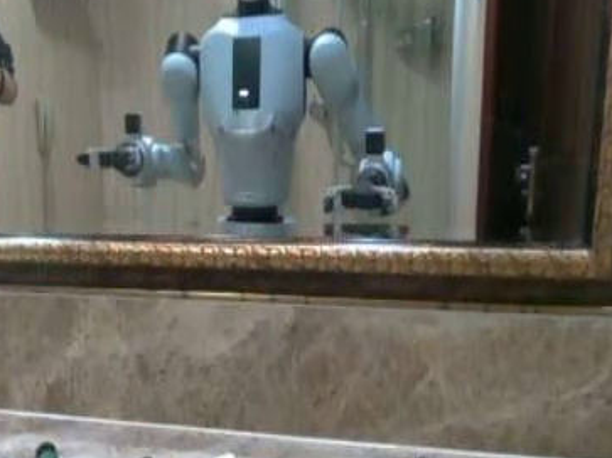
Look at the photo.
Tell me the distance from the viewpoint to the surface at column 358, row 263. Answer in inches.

23.9 in

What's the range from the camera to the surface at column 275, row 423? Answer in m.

0.646 m

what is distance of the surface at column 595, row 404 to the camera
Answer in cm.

60.6 cm

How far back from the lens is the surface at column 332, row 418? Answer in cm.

63.8 cm

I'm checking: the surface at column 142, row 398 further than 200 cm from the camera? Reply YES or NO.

NO

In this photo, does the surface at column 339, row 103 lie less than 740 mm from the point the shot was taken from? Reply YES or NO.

NO

